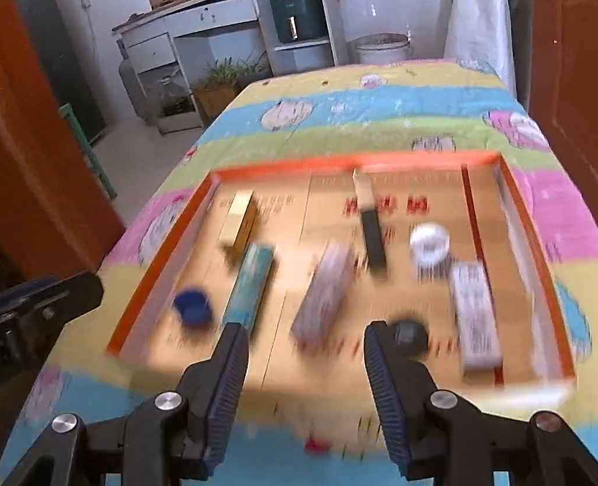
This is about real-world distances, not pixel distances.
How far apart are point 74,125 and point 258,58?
1.026m

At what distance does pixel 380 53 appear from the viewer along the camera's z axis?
151.7 cm

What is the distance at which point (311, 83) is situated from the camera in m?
0.612

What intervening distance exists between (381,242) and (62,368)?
297 millimetres

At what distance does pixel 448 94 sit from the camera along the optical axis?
46.7 cm

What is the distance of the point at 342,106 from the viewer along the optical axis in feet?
1.631

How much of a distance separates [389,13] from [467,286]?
78.50 inches

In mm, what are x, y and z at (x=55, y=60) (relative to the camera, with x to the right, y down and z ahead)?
(-1775, -1305, 1904)

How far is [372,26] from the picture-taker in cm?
173.6

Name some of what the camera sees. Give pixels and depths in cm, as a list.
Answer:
- orange-rimmed tray (342, 165): 33.7 cm

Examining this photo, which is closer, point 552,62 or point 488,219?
point 488,219

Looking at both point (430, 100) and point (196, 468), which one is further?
point (430, 100)

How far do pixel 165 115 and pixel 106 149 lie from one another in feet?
1.917

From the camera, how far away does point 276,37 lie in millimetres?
1600

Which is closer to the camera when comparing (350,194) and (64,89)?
(350,194)

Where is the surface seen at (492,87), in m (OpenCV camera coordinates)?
(0.305, -0.246, 0.470)

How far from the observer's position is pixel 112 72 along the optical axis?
2283 mm

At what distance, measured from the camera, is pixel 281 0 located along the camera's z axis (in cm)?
146.3
